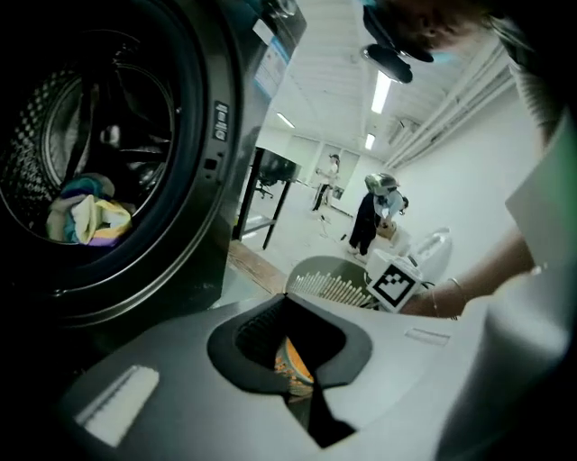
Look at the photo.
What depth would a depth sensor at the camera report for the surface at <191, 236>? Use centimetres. ~21.5 cm
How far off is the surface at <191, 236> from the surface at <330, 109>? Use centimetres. ~413.7 cm
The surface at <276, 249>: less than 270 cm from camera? yes
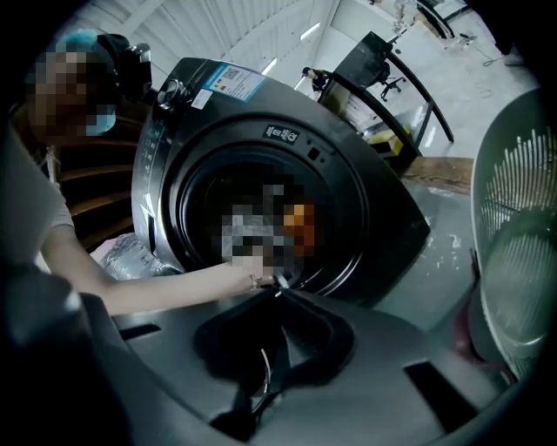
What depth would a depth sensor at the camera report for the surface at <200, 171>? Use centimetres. ~22.6 cm
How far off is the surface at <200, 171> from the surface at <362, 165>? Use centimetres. ~31.1 cm
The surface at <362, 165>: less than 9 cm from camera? no
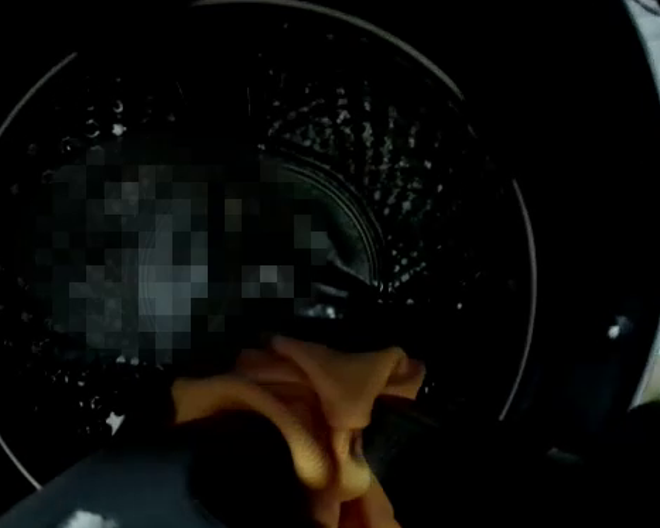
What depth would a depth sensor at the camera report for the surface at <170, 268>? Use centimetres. ~32.3 cm
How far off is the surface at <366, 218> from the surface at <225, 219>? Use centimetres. ~26.2 cm
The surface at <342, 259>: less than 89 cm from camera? yes
